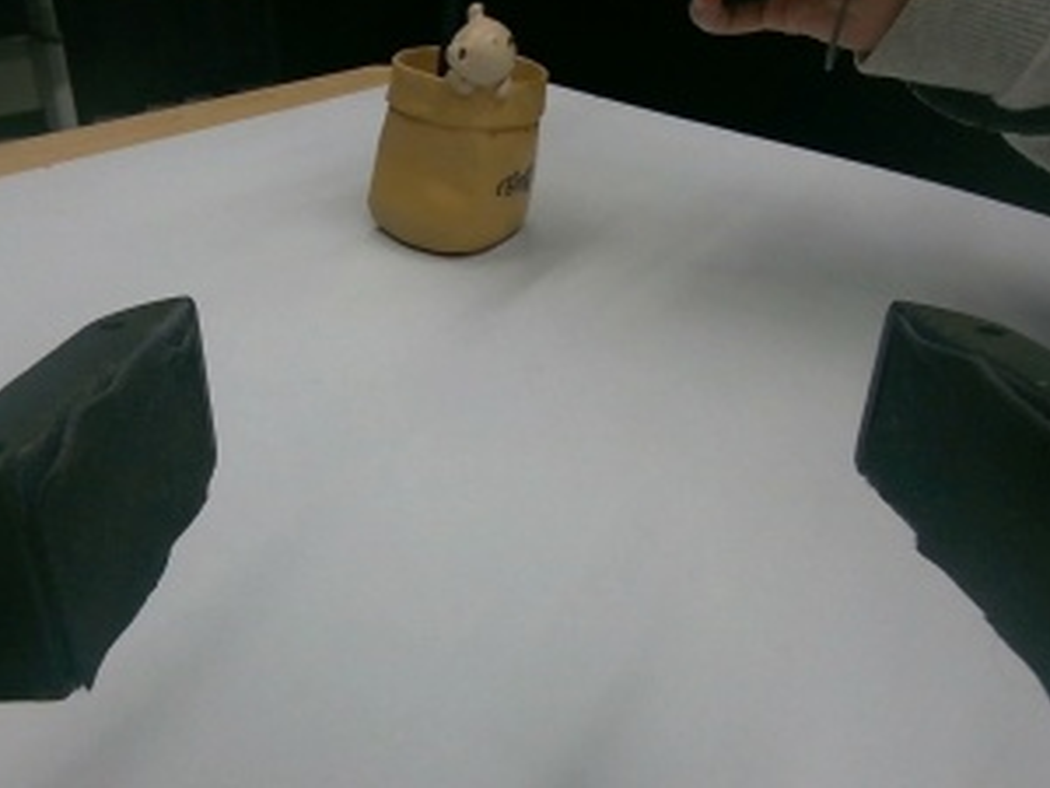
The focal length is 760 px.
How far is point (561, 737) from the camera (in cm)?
16.9
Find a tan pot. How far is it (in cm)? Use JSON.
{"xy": [460, 141], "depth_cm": 33.1}
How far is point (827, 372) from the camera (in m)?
0.311
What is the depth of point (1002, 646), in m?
0.203
